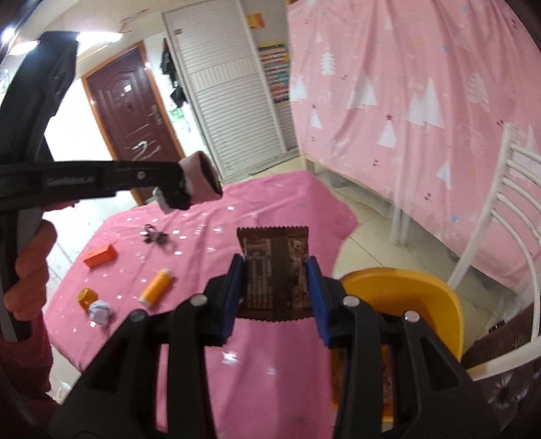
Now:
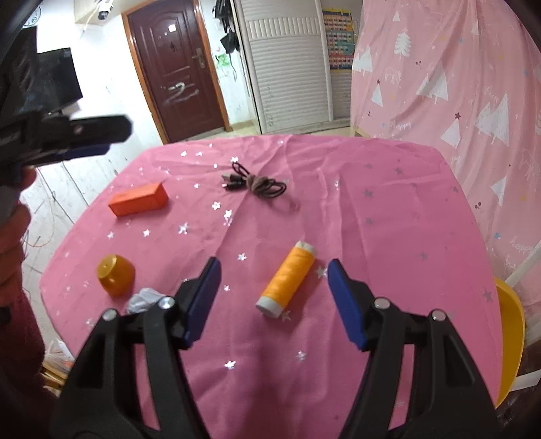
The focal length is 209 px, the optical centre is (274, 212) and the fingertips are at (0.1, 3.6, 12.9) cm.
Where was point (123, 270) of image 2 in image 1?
[91, 296]
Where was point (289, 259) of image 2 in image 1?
[155, 277]
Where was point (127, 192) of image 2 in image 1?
[93, 251]
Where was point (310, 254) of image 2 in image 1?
[167, 274]
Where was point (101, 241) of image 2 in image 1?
[81, 285]
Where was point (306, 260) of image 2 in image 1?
[164, 278]
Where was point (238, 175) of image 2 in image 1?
[148, 233]
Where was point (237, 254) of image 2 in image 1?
[141, 279]
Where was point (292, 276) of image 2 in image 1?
[154, 286]
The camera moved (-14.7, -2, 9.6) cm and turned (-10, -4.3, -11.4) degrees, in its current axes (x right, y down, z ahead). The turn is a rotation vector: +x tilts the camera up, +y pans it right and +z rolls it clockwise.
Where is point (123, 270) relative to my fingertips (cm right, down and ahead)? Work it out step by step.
Match in image 1: (91, 296)
Lens distortion: too large to triangulate
Depth: about 14.8 cm
Right of the camera: about -13.8 cm
Down from the camera: about 5.3 cm
From the fingertips = (right, down, depth) - fingertips = (-13.8, 5.3, 14.8) - (0.1, 3.6, 12.9) = (-13.9, 1.7, 1.9) cm
Between the fingers? no
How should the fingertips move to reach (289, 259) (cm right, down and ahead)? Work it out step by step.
Match in image 1: (155, 277)
Lens distortion: too large to triangulate
Depth: about 14.1 cm
Right of the camera = (x - centre x) * depth / focal length = (289 - 274) * 14.1 / 209 = 1.0 cm
Down from the camera = (y - centre y) * depth / focal length = (259 - 212) * 14.1 / 209 = 3.2 cm
From the fingertips = (right, down, depth) - fingertips = (1.0, 3.2, 14.1) - (0.1, 3.6, 12.9) = (0.9, -0.4, 1.2) cm
Between the fingers? maybe
